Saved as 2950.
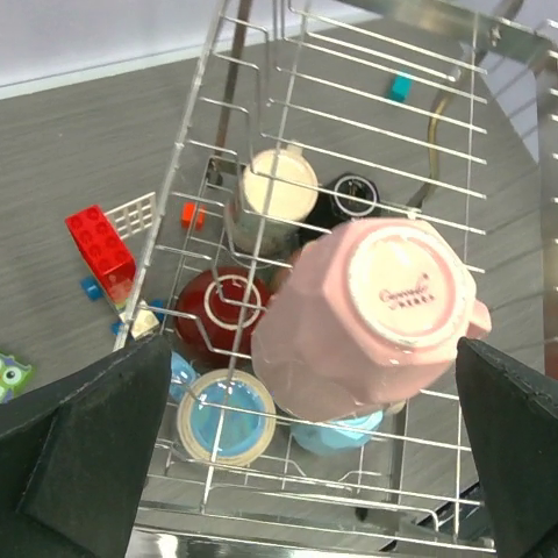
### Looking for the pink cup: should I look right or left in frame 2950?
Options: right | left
right

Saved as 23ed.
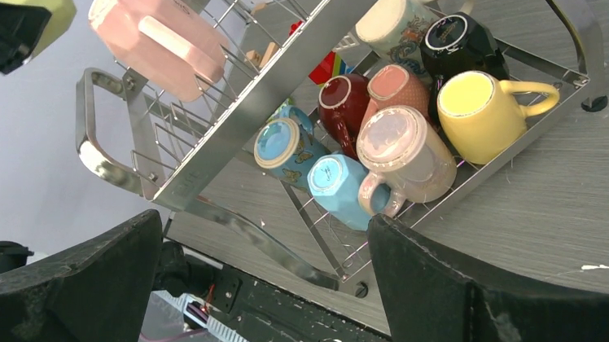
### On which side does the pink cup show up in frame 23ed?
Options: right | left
left

